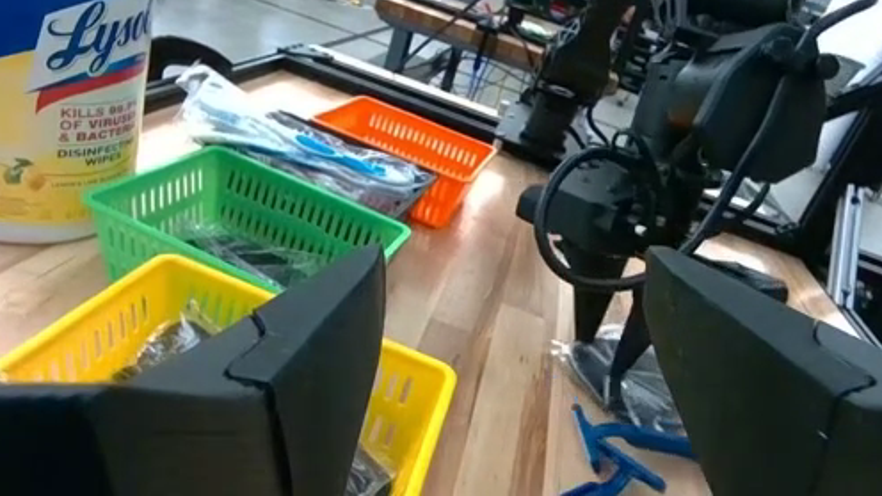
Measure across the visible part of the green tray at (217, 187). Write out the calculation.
Real size: about 17.6 cm
Opposite edges: (92, 209), (410, 230)
Size in pixels = sqrt((410 - 92)^2 + (230 - 209)^2) = 319 px
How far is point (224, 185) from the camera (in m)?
0.402
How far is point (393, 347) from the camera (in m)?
0.266
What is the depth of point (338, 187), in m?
0.417
